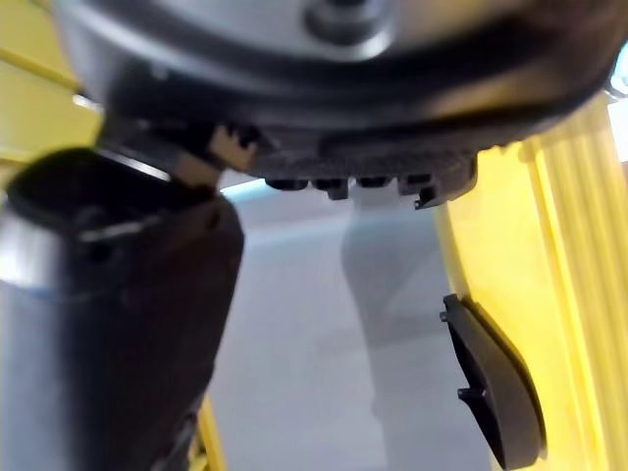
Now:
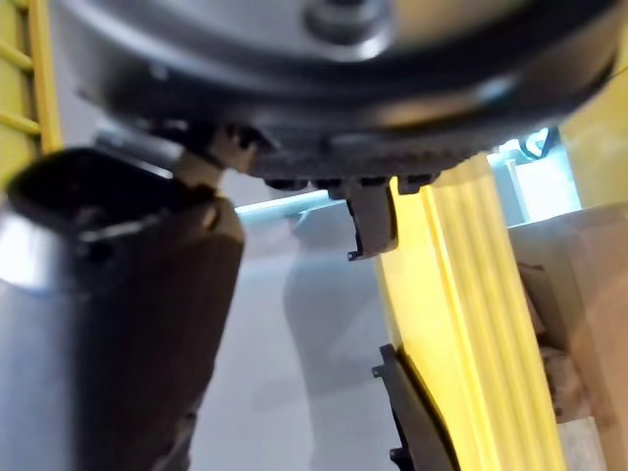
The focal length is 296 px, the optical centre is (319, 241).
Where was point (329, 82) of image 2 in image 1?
on the gripper
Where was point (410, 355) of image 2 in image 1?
[479, 302]
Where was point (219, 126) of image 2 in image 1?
on the gripper
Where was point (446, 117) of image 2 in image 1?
on the gripper
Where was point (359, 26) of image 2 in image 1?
moved
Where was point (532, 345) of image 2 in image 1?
out of view
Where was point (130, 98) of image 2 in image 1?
on the gripper
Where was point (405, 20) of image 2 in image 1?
moved
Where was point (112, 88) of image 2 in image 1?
on the gripper
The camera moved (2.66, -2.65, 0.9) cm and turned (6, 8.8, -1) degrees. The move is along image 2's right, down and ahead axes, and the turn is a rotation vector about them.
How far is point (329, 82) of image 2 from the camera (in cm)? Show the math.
In image 1: it moves with the camera, so can't triangulate
Depth by eye ≈ 4.6 cm
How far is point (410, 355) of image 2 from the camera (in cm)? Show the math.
In image 1: (479, 302)
Lens distortion: small
Without the rotation = (479, 302) rotated by (-6, -8.8, 1) degrees = (426, 332)
Parallax in y = 332 − 355 = -23 px
Pixels from centre = 332 − 241 = 91 px
Depth = (focal length × move down − pixels from centre × move ahead) / parallax = (296 × (-2.65) − 91 × 0.9) / (-23) = (-784.4 − 81.9) / (-23) = -866.3 / (-23) = 37.7 cm
